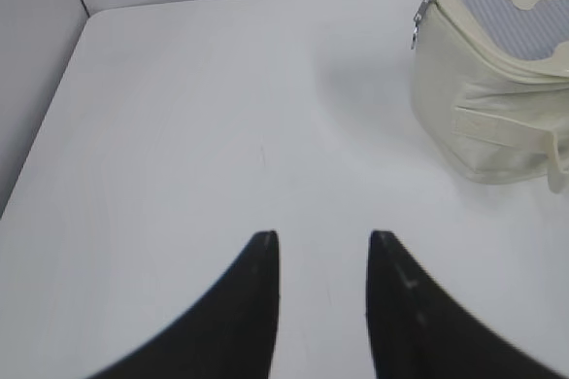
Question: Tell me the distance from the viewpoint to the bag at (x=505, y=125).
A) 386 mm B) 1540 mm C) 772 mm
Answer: A

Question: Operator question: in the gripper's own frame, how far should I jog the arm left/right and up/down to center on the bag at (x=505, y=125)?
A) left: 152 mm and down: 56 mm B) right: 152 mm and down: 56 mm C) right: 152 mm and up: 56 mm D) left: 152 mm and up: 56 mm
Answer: B

